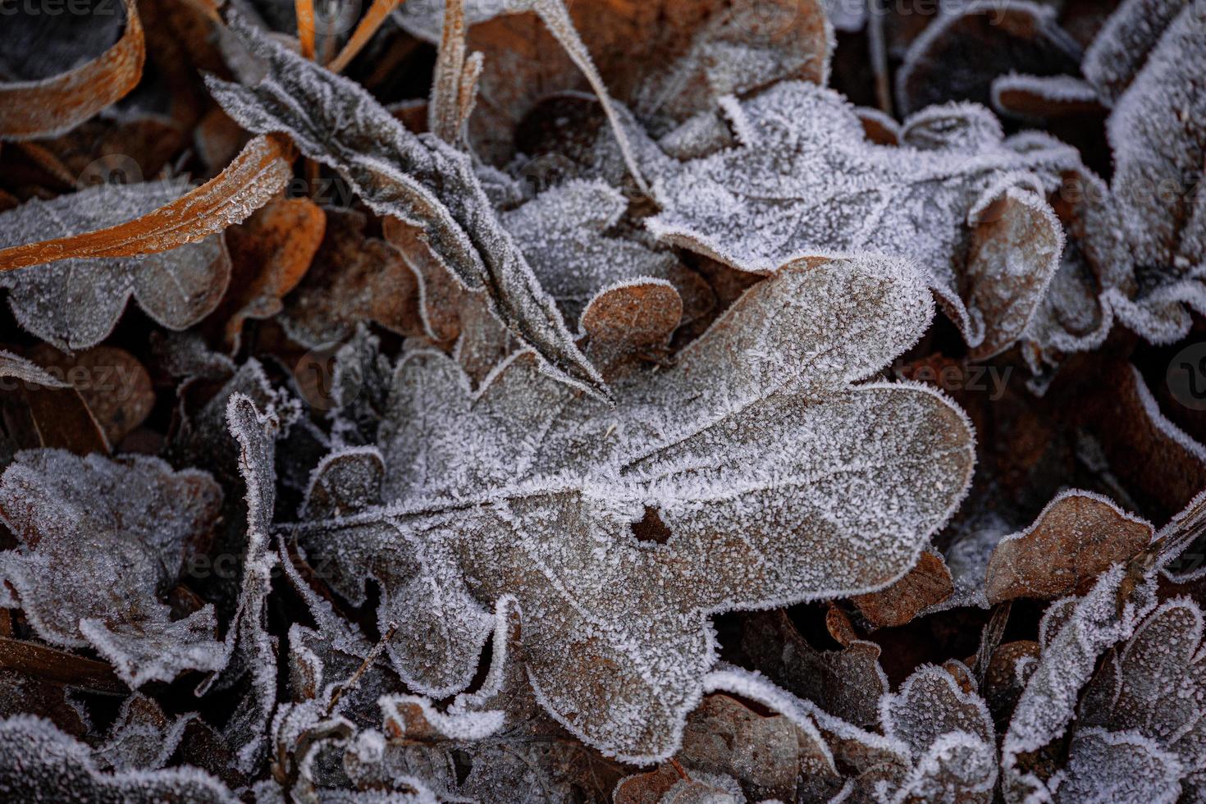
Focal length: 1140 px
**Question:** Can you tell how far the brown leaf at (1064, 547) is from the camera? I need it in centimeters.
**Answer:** The camera is 16.6 centimeters from the brown leaf at (1064, 547).

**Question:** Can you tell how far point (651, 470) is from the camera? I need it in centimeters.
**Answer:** The camera is 17.3 centimeters from point (651, 470).

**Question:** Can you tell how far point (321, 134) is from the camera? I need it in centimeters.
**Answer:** The camera is 18.7 centimeters from point (321, 134).

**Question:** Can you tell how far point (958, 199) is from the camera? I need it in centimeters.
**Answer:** The camera is 19.0 centimeters from point (958, 199).

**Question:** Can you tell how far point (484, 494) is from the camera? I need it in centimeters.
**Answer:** The camera is 17.6 centimeters from point (484, 494).

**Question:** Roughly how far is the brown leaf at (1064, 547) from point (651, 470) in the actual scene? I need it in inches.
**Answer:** The distance is about 2.4 inches.

